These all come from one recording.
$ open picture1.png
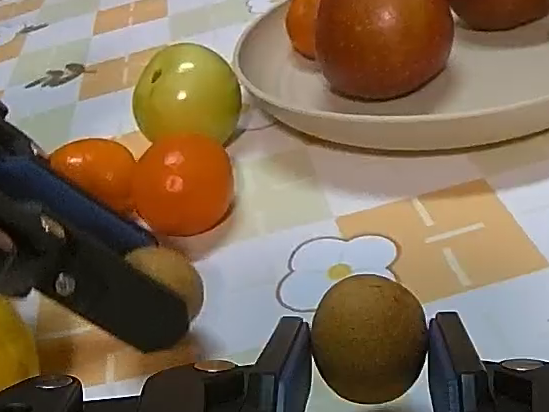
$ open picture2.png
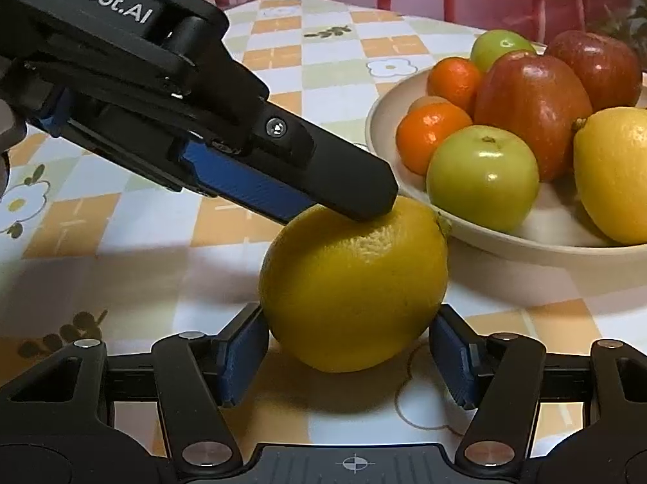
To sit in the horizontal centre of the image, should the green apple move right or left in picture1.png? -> Right
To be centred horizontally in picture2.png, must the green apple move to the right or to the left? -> Left
